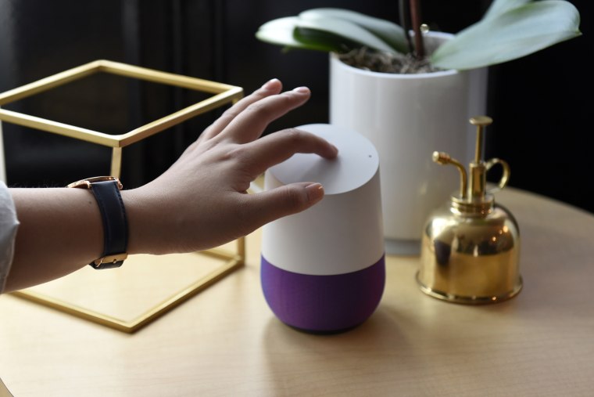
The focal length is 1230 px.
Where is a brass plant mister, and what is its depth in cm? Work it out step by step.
Pixel: (471, 238)
Edge pixels: (466, 302), (479, 116)
Size in pixels = √((479 − 466)² + (302 − 116)²) = 186 px
True size ≈ 15.6 cm
Depth = focal length × true size / size in pixels = 1230 × 15.6 / 186 = 103.2 cm
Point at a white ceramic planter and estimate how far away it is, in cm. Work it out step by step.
Pixel: (409, 135)
Edge pixels: (419, 250), (427, 37)
Size in pixels = √((427 − 419)² + (250 − 37)²) = 213 px
True size ≈ 18.9 cm
Depth = focal length × true size / size in pixels = 1230 × 18.9 / 213 = 109.1 cm
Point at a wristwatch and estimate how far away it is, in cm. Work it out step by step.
Pixel: (109, 219)
Edge pixels: (101, 176), (116, 267)
Size in pixels = √((116 − 101)² + (267 − 176)²) = 92 px
True size ≈ 6.5 cm
Depth = focal length × true size / size in pixels = 1230 × 6.5 / 92 = 86.9 cm
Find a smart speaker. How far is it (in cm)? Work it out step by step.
Pixel: (327, 238)
Edge pixels: (315, 332), (341, 128)
Size in pixels = √((341 − 315)² + (332 − 128)²) = 206 px
True size ≈ 15.9 cm
Depth = focal length × true size / size in pixels = 1230 × 15.9 / 206 = 94.9 cm
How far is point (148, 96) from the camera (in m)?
1.304
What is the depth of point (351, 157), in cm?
96.4
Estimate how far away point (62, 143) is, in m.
1.176
